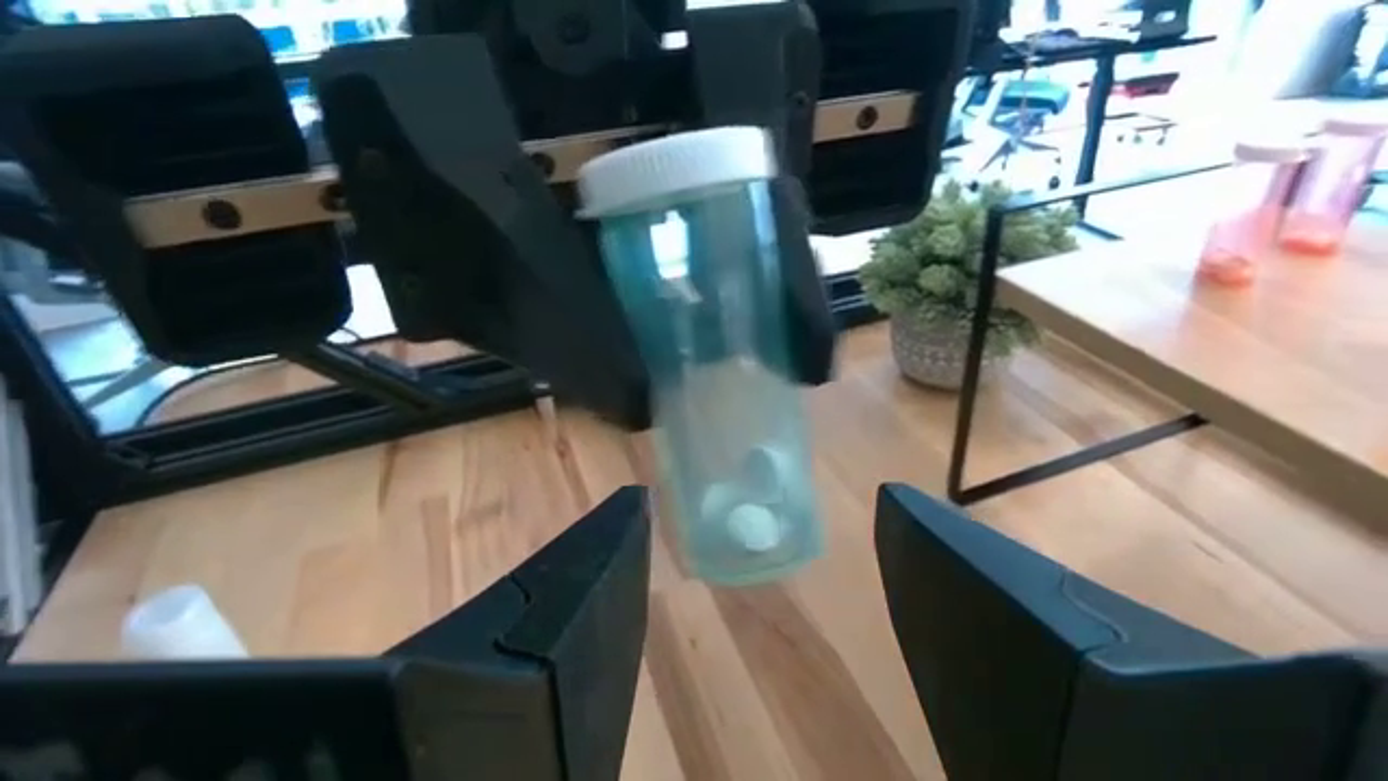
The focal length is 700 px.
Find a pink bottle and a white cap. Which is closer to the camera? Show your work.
Pink bottle: pixel (1254, 191), depth ≈ 29.1 cm
White cap: pixel (677, 163), depth ≈ 9.2 cm
Depths: 9.2 < 29.1
Closer to the camera: white cap
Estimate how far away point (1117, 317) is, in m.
0.29
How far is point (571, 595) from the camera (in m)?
0.07
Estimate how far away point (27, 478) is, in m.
0.42
